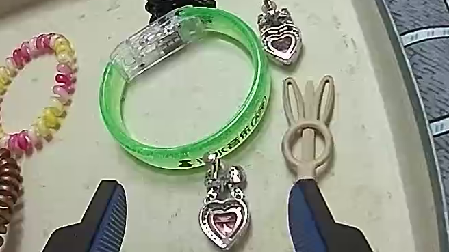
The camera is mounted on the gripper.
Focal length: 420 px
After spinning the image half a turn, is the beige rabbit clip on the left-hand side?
yes
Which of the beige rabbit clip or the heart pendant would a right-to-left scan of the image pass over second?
the heart pendant
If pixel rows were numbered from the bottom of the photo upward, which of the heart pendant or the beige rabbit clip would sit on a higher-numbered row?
the beige rabbit clip
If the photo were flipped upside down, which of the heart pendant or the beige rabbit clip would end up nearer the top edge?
the heart pendant
